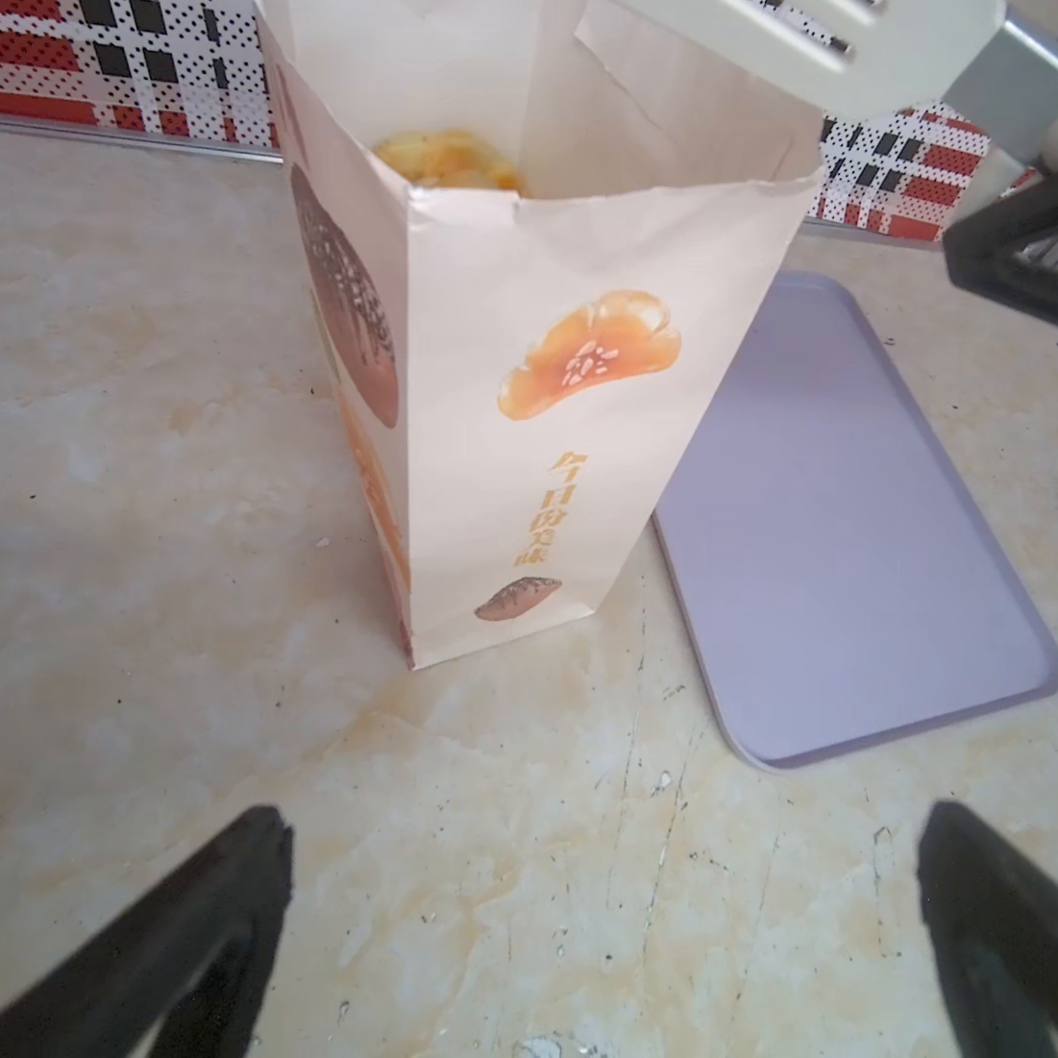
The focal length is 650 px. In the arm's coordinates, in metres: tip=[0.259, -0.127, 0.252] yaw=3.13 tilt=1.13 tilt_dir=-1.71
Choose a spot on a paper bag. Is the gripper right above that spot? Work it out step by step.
Paper bag: at (535, 327)
Going straight down, the gripper lands at: (456, 954)
Offset right in the picture ~ -0.012 m (measured in the arm's xy plane; from this camera angle, the point appears right of the landing spot)
Offset up in the picture ~ 0.114 m
Picture right, in the arm's axes = (cos(yaw), sin(yaw)) = (cos(3.13), sin(3.13)) = (-1.000, 0.012)
Picture up, in the arm's axes = (-sin(yaw), cos(yaw)) = (-0.012, -1.000)
Move = offset right * picture right + offset up * picture up = -0.012 * (-1.000, 0.012) + 0.114 * (-0.012, -1.000) = (0.011, -0.114) m
Target = tip + move = (0.259, -0.127) + (0.011, -0.114) = (0.270, -0.241) m
Distance to move = sqrt(0.011**2 + (-0.114)**2) = 0.115 m
Lined up (within 0.02 m)? 0.115 >= 0.02, so no
